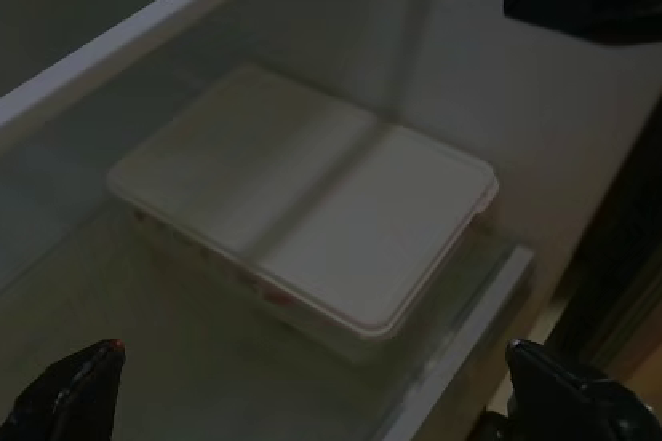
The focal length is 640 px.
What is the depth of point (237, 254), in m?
0.354
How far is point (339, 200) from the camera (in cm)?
36.3
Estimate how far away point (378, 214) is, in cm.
35.6
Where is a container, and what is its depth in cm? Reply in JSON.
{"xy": [323, 208], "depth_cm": 36.1}
